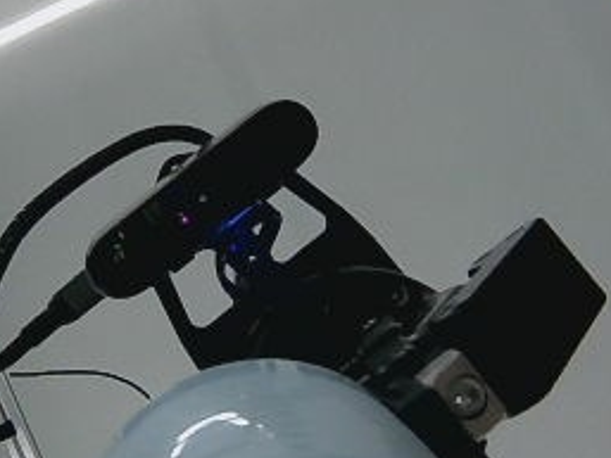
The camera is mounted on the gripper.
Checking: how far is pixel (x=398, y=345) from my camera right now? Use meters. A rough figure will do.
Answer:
0.28
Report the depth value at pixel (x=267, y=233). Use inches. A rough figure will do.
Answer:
14
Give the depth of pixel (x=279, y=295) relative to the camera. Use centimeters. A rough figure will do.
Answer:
34
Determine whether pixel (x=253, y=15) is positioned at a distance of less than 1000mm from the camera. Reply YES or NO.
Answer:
NO
